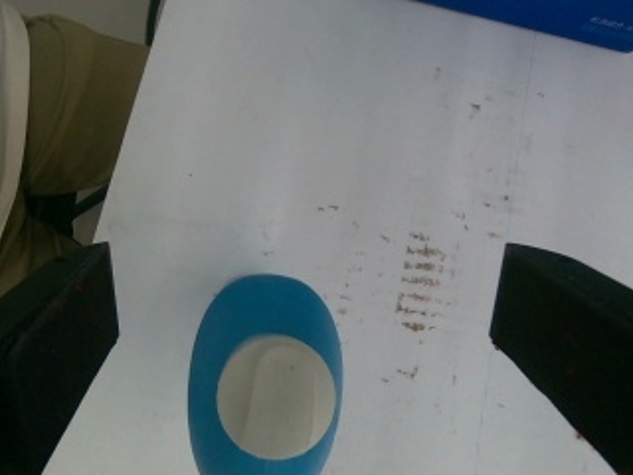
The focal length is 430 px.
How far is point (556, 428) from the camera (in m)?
0.312
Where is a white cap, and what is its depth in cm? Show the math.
Pixel: (275, 392)
Edge pixels: (218, 397), (335, 397)
Apparent size = 335 − 218 = 117 px
True size ≈ 3.2 cm
Distance from the camera = focal length × true size ÷ apparent size = 430 × 3.2 ÷ 117 = 11.8 cm
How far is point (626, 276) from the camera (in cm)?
33.2
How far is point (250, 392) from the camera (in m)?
0.112
